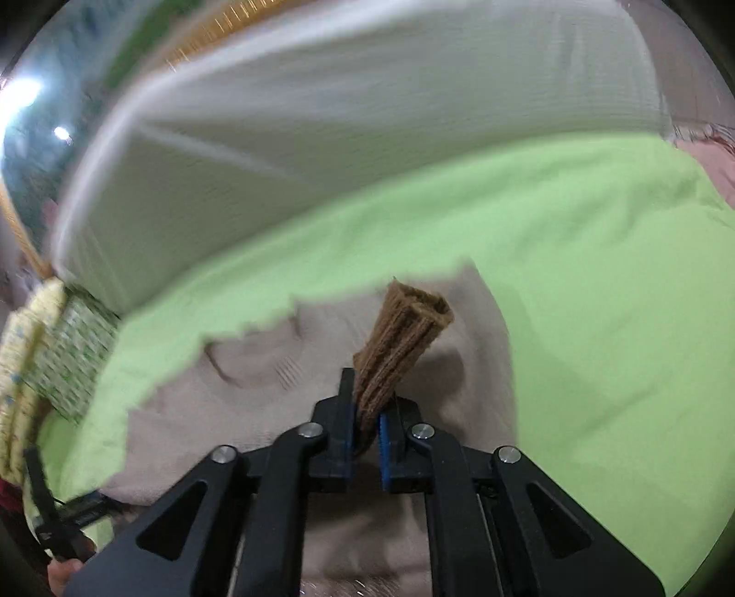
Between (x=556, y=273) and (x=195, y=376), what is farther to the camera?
(x=195, y=376)

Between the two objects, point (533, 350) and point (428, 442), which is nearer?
point (428, 442)

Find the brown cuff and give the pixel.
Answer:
[401,334]

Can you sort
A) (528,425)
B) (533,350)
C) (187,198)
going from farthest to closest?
1. (187,198)
2. (533,350)
3. (528,425)

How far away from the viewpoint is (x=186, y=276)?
0.438m

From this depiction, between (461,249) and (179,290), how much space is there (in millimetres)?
477

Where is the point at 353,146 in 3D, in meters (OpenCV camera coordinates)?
(-0.012, -0.196, 0.315)

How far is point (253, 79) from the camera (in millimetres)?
256

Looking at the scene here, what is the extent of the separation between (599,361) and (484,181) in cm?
23.9

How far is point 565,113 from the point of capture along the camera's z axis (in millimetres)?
255

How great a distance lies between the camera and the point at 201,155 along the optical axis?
30.4cm

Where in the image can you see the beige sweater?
(257, 395)

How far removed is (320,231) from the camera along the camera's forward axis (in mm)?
359

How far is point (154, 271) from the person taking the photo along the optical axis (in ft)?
1.401

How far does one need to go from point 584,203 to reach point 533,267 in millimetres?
108

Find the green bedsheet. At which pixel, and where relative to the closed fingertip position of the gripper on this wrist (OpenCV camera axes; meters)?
[596, 322], offset (0.158, -0.024, 0.015)

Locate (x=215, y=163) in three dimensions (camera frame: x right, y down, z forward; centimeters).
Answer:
(-20.2, -19.2, 31.4)

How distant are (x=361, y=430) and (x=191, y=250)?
0.441 meters

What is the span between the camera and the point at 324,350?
9.43 inches

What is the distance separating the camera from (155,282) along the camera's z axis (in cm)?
44.5
